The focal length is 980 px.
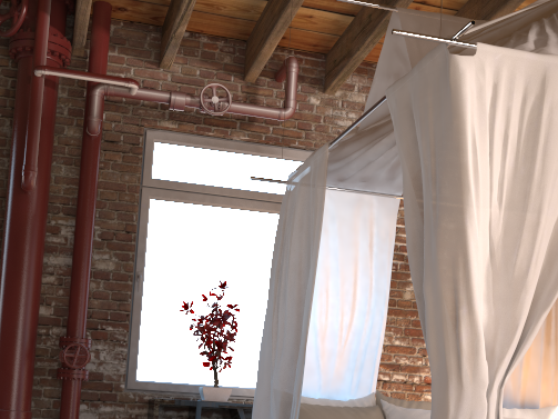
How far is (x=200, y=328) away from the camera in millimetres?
6289

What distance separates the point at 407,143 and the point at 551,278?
78cm

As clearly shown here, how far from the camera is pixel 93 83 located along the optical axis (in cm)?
650

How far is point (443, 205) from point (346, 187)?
2.24 metres

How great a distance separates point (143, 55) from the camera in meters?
6.88

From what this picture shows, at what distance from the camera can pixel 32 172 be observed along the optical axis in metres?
6.07

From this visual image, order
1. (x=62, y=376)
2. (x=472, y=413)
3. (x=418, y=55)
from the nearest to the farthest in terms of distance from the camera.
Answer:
(x=472, y=413), (x=418, y=55), (x=62, y=376)

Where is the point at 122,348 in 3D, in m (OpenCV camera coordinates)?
(-1.03, 0.92, 6.46)

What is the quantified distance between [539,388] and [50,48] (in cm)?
369

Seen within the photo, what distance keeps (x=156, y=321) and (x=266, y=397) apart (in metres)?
1.60

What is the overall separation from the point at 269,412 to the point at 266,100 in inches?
102

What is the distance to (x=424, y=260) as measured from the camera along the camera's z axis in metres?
3.51

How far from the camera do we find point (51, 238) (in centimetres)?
649

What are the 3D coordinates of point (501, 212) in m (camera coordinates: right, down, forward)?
(0.79, 0.01, 3.46)

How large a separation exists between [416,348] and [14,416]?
2819 millimetres

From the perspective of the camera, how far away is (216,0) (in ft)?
21.4

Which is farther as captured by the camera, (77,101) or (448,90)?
(77,101)

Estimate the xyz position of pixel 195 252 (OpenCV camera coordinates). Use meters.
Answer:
(-0.57, 0.30, 6.80)

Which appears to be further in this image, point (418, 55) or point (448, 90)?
point (418, 55)

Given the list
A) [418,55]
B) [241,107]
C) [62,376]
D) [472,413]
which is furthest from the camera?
[241,107]

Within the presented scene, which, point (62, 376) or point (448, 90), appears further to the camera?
point (62, 376)

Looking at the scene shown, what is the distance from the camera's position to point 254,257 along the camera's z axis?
690 cm

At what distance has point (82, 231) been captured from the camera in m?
6.30
